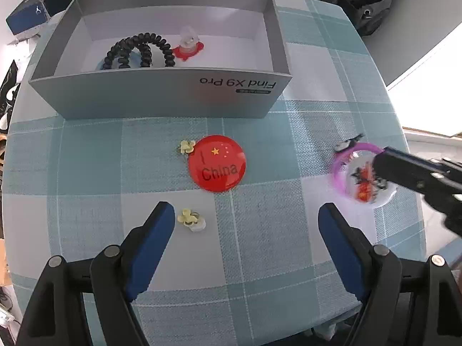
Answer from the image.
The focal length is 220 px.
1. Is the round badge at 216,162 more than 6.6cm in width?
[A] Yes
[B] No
[B]
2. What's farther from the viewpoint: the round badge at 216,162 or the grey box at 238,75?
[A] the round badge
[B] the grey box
[A]
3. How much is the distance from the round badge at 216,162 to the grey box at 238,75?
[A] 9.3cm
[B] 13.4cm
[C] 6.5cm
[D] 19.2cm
[C]
